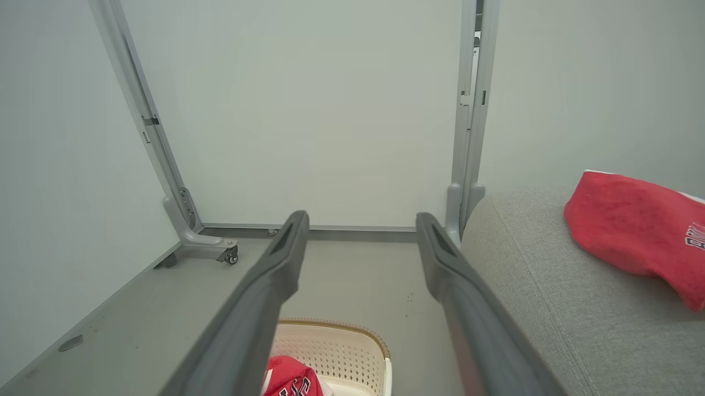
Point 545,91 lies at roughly 66.8 cm from the camera.
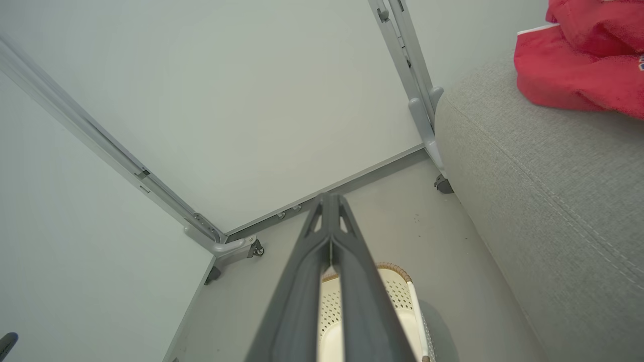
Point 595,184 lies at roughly 19.8 cm from the camera.
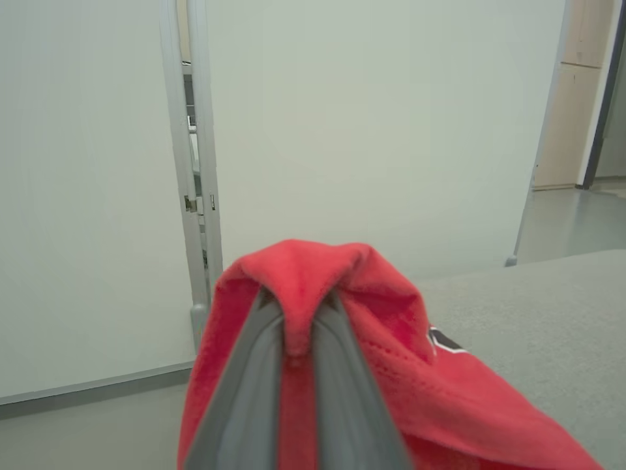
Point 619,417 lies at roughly 33.4 cm from the camera.
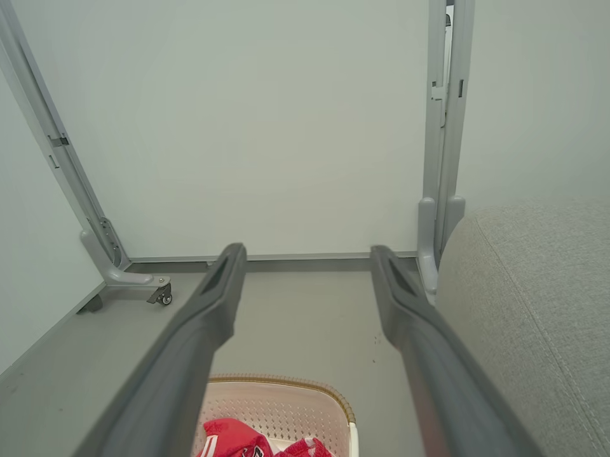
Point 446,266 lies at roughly 52.9 cm from the camera.
